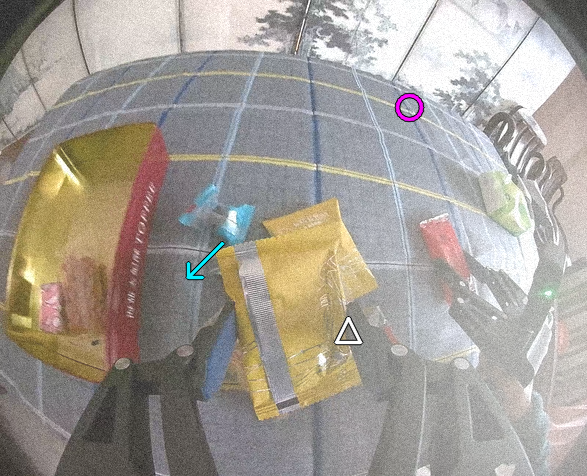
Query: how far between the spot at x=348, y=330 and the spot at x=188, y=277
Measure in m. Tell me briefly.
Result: About 0.14 metres.
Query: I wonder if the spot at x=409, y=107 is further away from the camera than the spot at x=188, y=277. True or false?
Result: True.
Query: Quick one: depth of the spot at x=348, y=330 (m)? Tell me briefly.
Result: That's 0.10 metres.
